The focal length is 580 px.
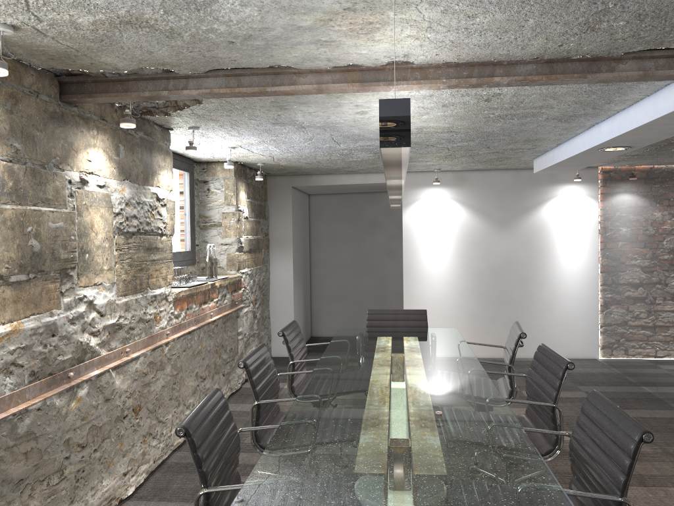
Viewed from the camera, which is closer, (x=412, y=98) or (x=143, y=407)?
(x=412, y=98)

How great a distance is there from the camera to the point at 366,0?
181 centimetres

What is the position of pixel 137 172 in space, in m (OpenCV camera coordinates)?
(-1.16, -0.47, 3.40)

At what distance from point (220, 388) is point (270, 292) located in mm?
2115

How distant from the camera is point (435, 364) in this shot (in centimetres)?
324

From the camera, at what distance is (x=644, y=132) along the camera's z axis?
348 centimetres

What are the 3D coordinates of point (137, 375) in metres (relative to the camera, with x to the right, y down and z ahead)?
(-1.15, 0.71, 3.37)

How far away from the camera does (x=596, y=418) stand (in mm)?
2041

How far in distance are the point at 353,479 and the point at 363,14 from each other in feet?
4.80

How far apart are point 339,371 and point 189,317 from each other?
153 centimetres

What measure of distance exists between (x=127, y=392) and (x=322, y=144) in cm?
238

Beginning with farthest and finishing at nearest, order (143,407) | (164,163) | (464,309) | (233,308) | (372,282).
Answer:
(372,282)
(464,309)
(233,308)
(164,163)
(143,407)

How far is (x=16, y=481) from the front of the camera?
2.27 m

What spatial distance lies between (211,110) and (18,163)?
1220 millimetres

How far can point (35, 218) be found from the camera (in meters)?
2.42

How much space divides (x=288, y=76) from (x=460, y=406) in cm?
160

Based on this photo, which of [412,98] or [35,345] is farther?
[412,98]

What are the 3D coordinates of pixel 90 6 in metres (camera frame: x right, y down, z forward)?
(-0.77, -0.77, 1.81)

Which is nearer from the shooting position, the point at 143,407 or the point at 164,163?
the point at 143,407

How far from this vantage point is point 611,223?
6.13 meters

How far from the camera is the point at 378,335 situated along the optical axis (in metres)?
4.20

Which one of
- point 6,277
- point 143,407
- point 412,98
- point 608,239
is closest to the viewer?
point 6,277

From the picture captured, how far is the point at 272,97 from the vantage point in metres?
3.03
